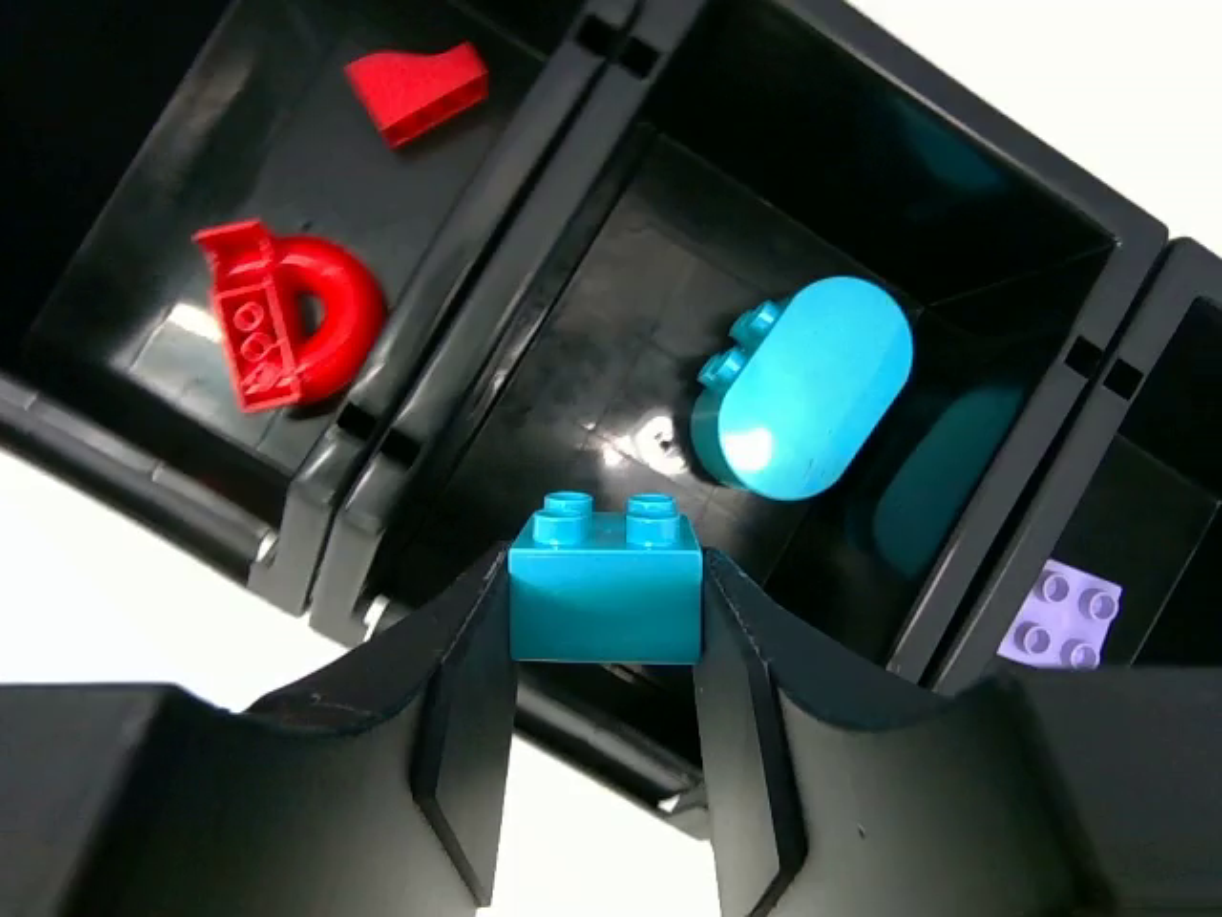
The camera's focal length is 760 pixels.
Select the object that is smaller in real life: the small teal-blue two-stud plastic brick at 602,608 or the rounded teal-blue oval brick at 812,383. small teal-blue two-stud plastic brick
State whether the rounded teal-blue oval brick at 812,383 lies to the right or left of the red arch-shaped brick at 289,312 as seen in the image. right
To get the rounded teal-blue oval brick at 812,383 over to the small teal-blue two-stud plastic brick at 602,608, would it have to move closer to the camera or farther from the camera? closer
Judging by the image, which way, down or up, should the red arch-shaped brick at 289,312 go to reach the pale purple four-stud brick at 1064,616? down
If the pale purple four-stud brick at 1064,616 marks the destination, how far should the small teal-blue two-stud plastic brick at 602,608 travel left/right, up/down and forward/back as the camera sees it? In m, please. 0.134 right, 0.021 down, 0.090 forward
